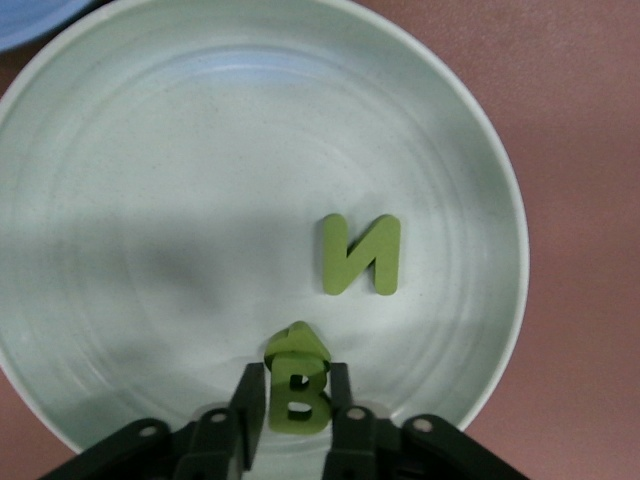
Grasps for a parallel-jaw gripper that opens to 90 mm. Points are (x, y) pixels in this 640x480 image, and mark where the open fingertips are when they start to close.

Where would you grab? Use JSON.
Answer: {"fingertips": [[295, 250], [424, 251]]}

